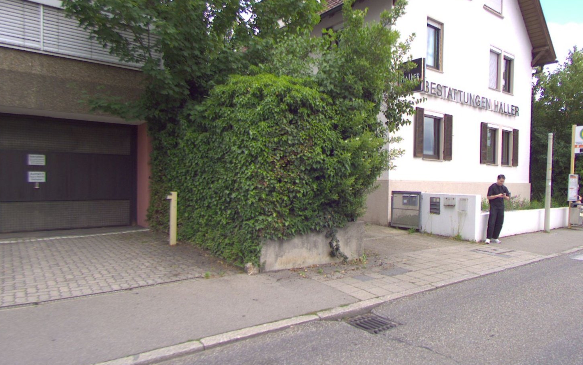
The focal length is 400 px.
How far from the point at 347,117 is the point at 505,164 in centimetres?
1280

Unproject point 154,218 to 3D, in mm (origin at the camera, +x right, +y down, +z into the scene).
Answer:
(-3360, 874, 10124)

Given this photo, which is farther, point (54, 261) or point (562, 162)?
point (562, 162)

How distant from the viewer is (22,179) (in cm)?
1003

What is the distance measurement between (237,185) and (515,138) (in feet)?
50.0

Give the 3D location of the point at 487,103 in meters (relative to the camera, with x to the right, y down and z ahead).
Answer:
(7.92, -3.06, 15.48)

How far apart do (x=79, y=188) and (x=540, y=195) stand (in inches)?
782

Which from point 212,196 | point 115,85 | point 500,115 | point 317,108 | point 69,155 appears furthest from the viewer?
point 500,115

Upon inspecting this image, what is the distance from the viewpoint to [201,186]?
7886mm

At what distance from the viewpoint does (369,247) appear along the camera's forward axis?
28.4 feet

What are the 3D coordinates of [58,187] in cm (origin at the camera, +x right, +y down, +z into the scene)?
(-580, 12, 1045)

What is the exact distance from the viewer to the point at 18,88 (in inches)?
350

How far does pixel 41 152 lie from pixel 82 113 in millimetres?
1377

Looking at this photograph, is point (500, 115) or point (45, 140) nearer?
point (45, 140)

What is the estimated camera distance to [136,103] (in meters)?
9.34

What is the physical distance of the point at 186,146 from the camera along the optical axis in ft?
28.0

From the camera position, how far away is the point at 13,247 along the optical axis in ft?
25.6

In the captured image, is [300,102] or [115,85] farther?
[115,85]

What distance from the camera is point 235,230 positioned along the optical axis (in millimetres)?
6772

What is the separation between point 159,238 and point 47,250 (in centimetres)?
196

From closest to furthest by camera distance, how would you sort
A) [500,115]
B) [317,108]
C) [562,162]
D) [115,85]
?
[317,108], [115,85], [500,115], [562,162]

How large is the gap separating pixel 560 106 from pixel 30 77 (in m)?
20.6

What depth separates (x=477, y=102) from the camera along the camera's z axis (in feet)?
49.4
